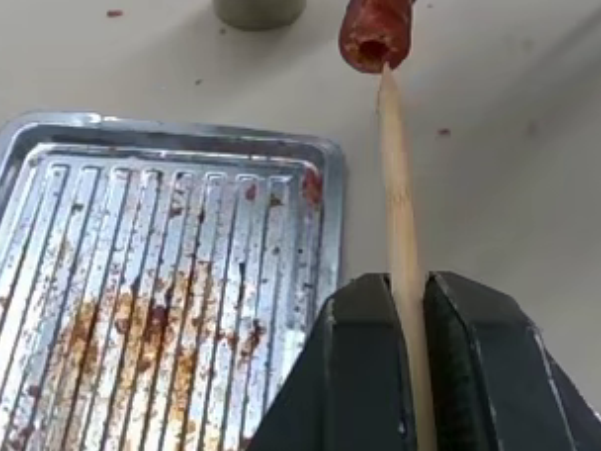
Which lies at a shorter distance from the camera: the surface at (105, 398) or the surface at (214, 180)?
The surface at (105, 398)
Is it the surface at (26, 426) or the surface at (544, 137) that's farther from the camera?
The surface at (544, 137)
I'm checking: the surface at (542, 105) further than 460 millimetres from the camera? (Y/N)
N
